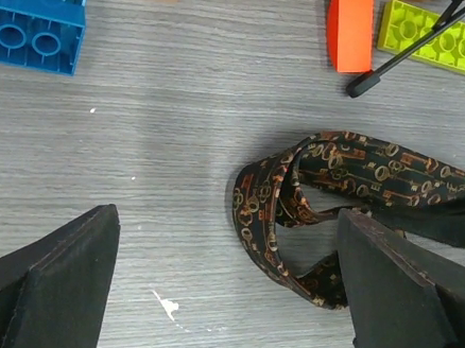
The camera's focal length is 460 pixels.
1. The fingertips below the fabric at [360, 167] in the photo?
Yes.
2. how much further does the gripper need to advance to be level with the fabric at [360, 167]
106 millimetres.
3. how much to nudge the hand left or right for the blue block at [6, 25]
102 millimetres to the left.
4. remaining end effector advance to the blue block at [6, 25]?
103 millimetres.
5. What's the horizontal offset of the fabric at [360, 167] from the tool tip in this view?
86 millimetres to the right.
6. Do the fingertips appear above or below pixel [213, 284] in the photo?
Above.
